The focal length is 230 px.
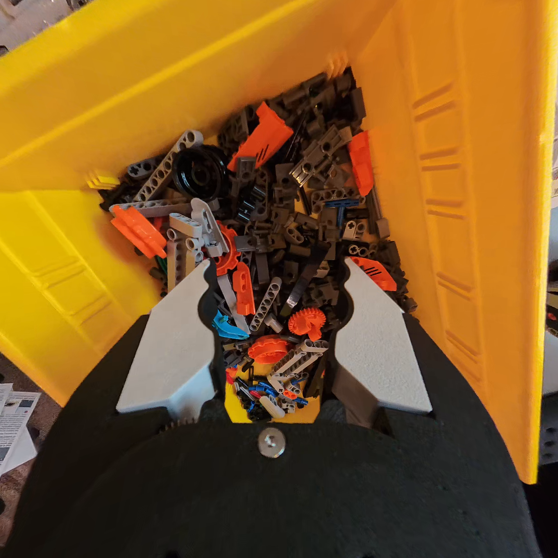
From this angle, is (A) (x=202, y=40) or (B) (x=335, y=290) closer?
(A) (x=202, y=40)

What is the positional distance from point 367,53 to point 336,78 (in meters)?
0.02

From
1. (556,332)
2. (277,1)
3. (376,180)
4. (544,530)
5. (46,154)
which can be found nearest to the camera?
(277,1)

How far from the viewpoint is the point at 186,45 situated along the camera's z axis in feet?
0.25

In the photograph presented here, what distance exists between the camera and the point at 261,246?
6.52 inches

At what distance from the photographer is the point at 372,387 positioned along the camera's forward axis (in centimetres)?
6.4

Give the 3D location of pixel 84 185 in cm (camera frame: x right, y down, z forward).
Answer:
(-11.9, -5.7, 14.3)

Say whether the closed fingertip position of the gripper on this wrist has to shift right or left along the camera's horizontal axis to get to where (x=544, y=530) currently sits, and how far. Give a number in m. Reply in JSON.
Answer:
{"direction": "right", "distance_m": 0.366}

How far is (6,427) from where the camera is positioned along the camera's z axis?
0.77 m

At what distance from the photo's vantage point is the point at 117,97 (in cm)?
8.4

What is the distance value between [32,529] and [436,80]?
0.571 ft

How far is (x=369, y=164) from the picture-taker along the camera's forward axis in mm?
157

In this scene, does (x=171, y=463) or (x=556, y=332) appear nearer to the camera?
(x=171, y=463)

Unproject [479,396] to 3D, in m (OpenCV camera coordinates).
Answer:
(0.135, 0.079, 0.157)

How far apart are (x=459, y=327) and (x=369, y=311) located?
0.10m

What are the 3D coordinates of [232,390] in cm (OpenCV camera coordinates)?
(-4.7, 11.3, 23.8)

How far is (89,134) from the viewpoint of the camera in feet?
0.32

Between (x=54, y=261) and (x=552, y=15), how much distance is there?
0.21 meters

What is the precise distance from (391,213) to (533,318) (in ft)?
0.31

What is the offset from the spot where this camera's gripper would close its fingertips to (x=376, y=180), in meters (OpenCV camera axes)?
(0.069, -0.054, 0.010)

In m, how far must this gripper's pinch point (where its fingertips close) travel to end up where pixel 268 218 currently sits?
0.03

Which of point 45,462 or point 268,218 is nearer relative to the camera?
point 45,462

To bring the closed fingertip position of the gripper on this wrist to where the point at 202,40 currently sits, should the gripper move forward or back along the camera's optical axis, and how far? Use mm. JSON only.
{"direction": "back", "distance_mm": 77}

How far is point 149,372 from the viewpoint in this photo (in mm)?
69

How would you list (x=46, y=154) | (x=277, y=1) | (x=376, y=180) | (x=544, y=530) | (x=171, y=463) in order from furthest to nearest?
1. (x=544, y=530)
2. (x=376, y=180)
3. (x=46, y=154)
4. (x=277, y=1)
5. (x=171, y=463)

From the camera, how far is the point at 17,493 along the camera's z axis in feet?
4.80

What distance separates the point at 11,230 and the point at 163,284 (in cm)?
8.4
